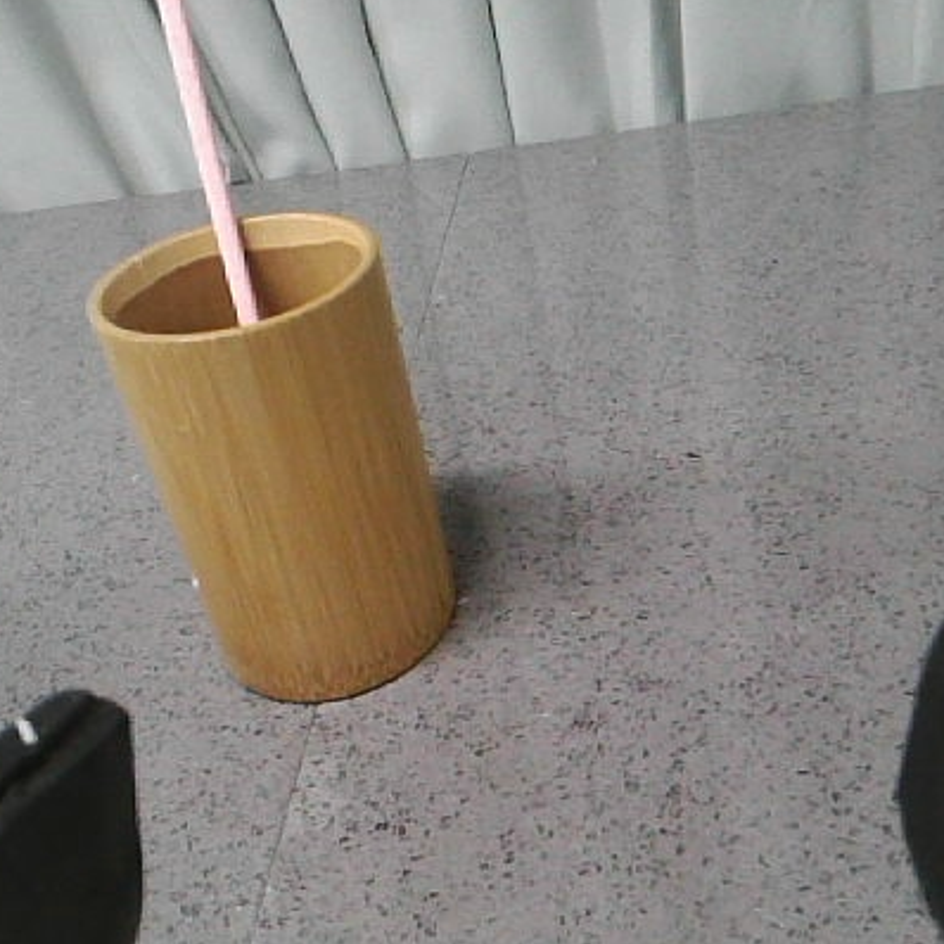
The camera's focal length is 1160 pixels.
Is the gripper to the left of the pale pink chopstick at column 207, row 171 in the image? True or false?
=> False
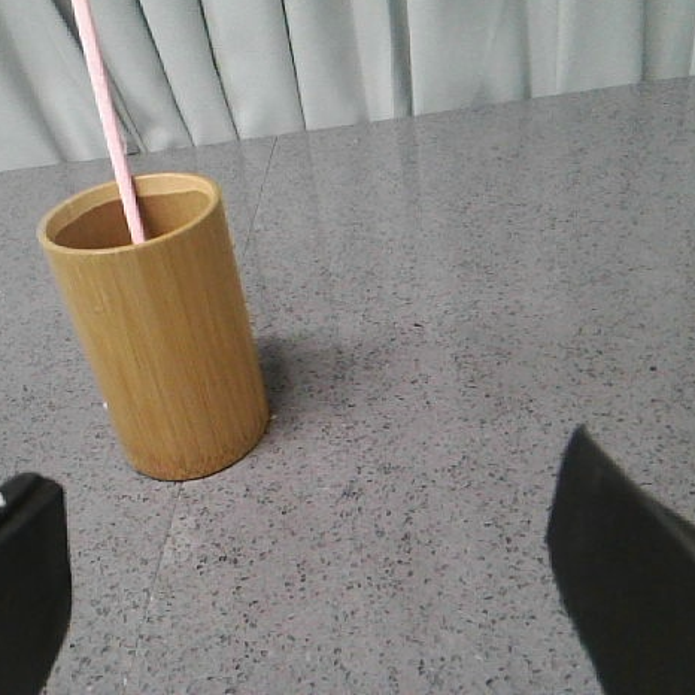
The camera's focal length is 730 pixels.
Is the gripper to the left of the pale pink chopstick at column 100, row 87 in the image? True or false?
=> False
